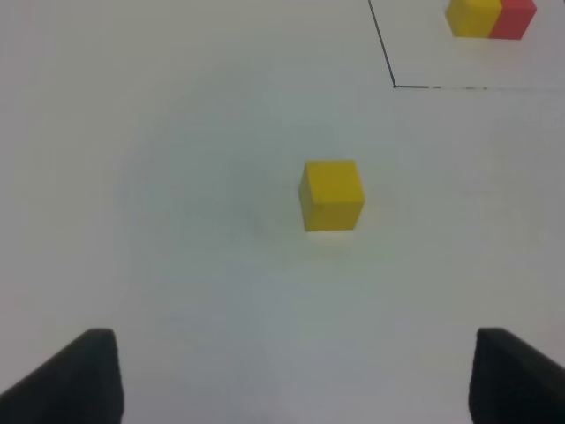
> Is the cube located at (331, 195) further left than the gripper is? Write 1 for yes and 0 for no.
0
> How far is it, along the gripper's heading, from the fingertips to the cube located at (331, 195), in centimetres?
Close to 24.3cm.
